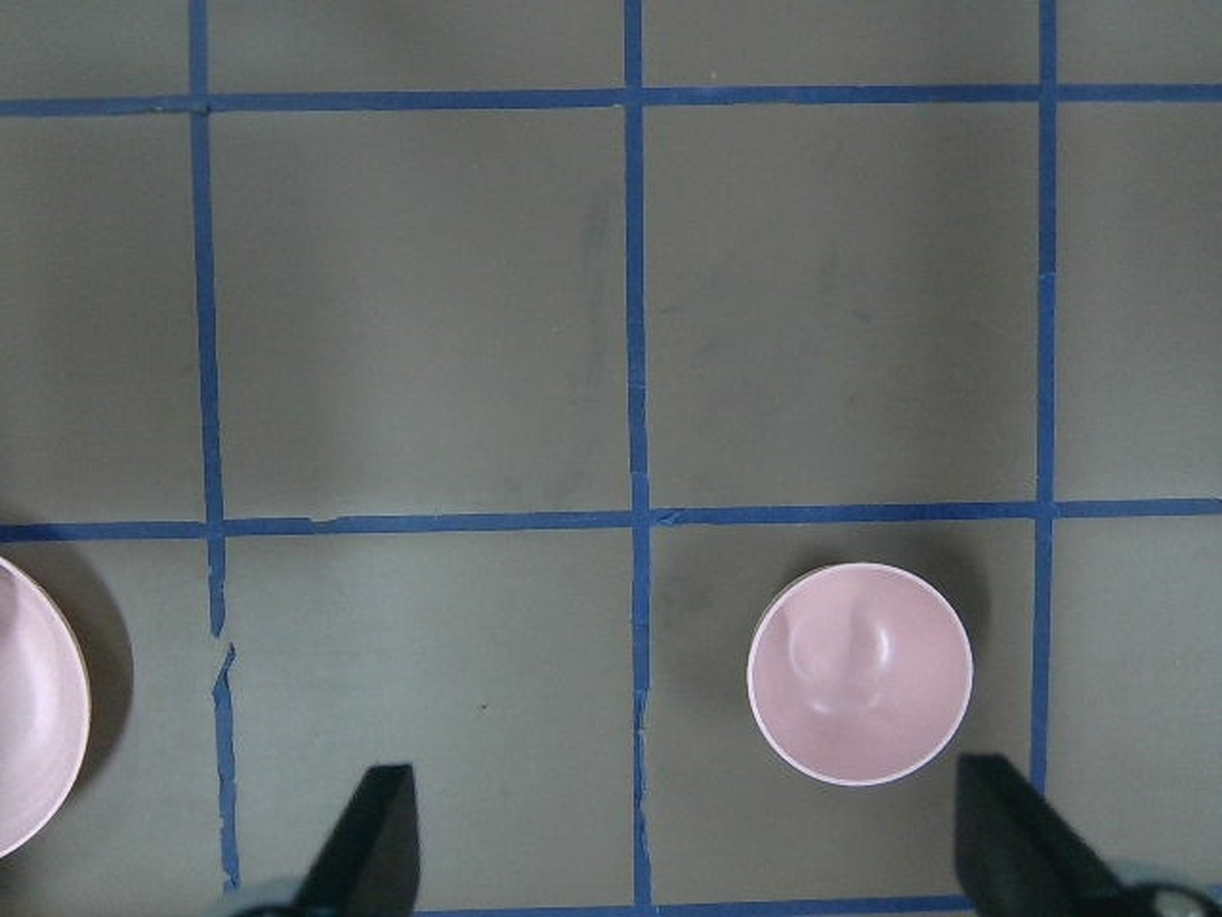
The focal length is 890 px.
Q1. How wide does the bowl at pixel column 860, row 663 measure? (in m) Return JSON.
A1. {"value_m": 0.118}

